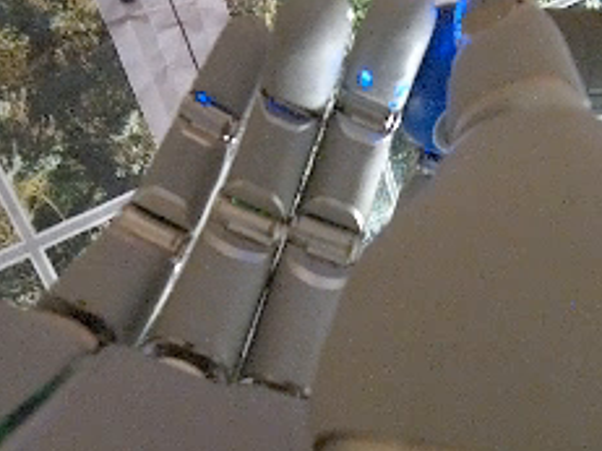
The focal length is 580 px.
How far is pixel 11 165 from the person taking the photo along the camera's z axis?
0.467 metres

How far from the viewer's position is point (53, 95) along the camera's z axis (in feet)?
1.550

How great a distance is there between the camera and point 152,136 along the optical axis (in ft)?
1.661

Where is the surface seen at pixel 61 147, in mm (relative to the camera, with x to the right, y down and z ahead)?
(-184, -55, 478)

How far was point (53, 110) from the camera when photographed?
1.553 feet

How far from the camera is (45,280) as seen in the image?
485 mm

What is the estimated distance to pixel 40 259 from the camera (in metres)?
0.482

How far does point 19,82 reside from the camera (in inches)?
18.21

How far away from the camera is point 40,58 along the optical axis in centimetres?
46.7

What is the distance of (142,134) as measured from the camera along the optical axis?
50.3cm
